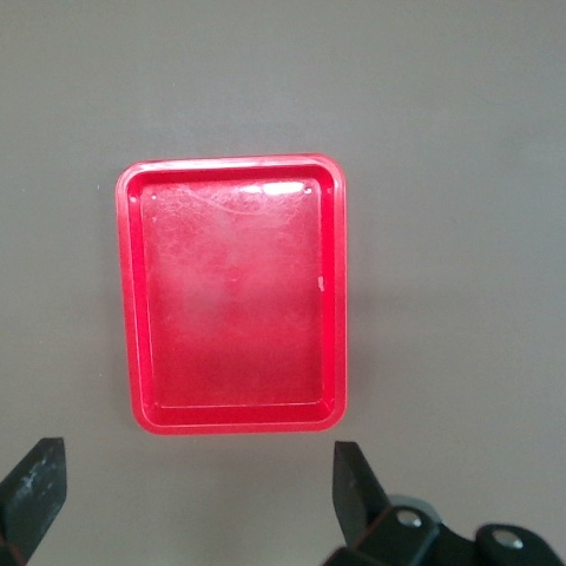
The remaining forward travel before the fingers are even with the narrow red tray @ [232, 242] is 40.8 cm.
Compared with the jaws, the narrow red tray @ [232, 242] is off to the right.
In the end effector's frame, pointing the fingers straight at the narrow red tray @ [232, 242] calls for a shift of 1.3 cm right and 6.5 cm up.
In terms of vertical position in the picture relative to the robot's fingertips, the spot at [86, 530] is further down.
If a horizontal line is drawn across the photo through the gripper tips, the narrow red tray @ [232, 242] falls above it.
